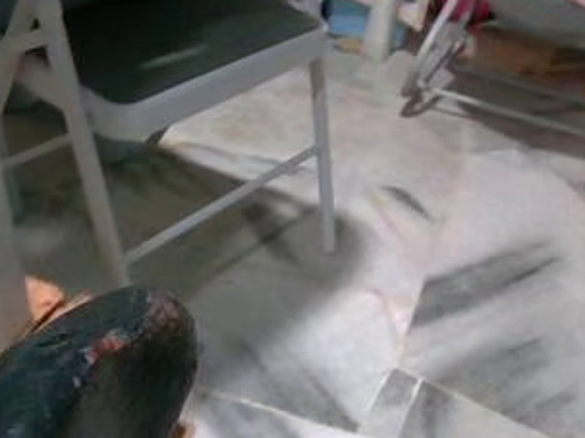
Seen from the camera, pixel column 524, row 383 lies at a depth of 42.8in.
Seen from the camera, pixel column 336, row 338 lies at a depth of 44.0in.
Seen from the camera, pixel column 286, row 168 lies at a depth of 44.5in.
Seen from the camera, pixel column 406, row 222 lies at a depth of 53.1in.
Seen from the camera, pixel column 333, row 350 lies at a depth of 43.3in.
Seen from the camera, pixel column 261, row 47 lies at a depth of 38.4in.
